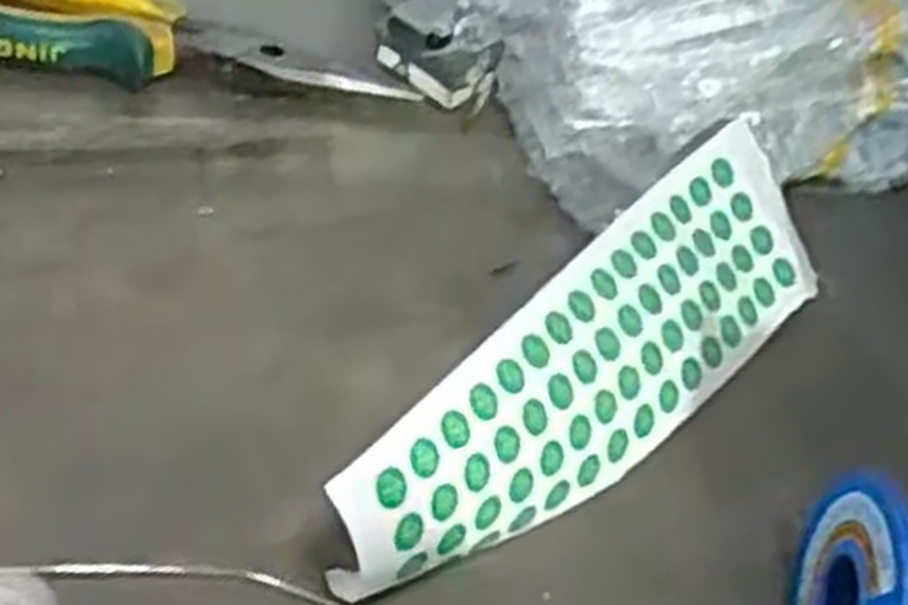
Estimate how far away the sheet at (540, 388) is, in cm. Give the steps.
Edges: (343, 600), (784, 194)
Real size ≈ 17.4 cm
Apparent size = √((784 − 343)² + (600 − 194)²) = 599 px
Focal length ≈ 1270 px
Depth = focal length × real size / apparent size = 1270 × 17.4 / 599 = 36.9 cm
